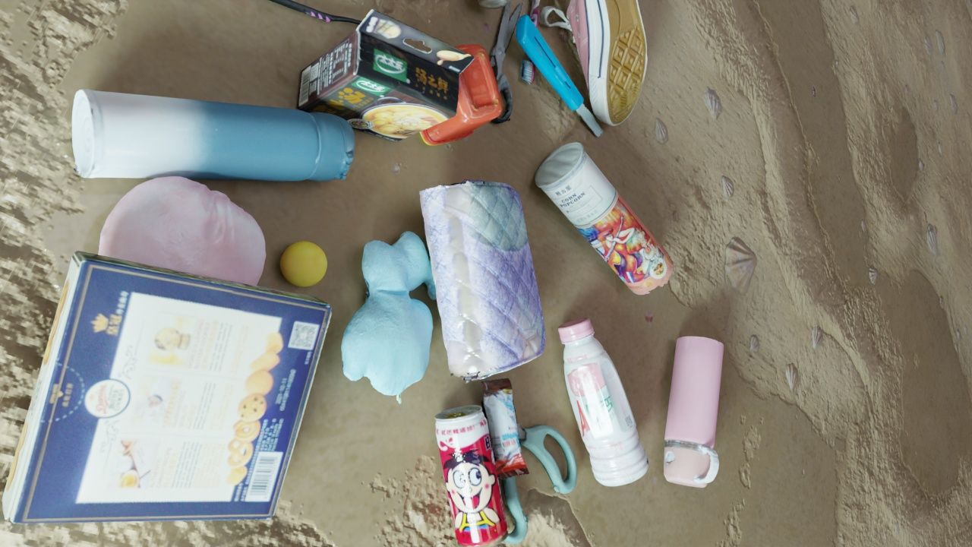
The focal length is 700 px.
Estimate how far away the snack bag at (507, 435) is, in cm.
73.9
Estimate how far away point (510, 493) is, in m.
0.776
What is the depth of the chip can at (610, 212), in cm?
87.6
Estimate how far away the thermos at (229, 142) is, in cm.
57.3
